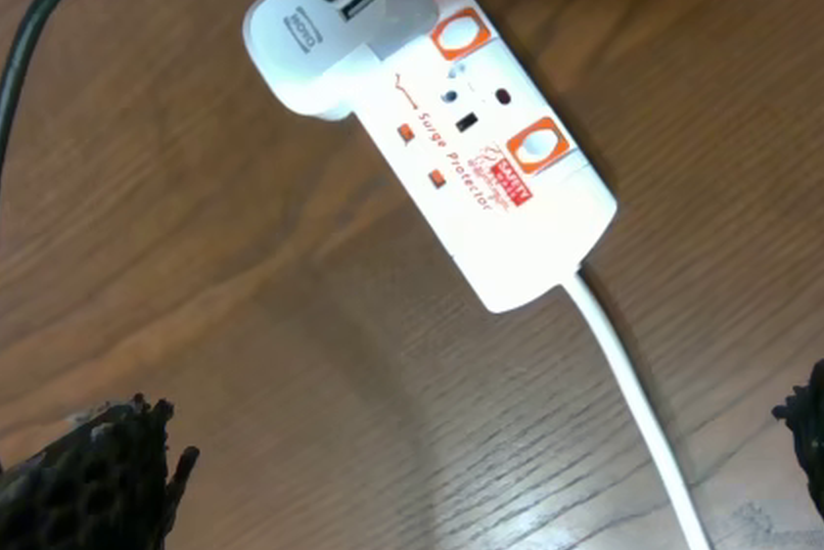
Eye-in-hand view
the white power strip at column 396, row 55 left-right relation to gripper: left
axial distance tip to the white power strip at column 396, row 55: 0.162 m
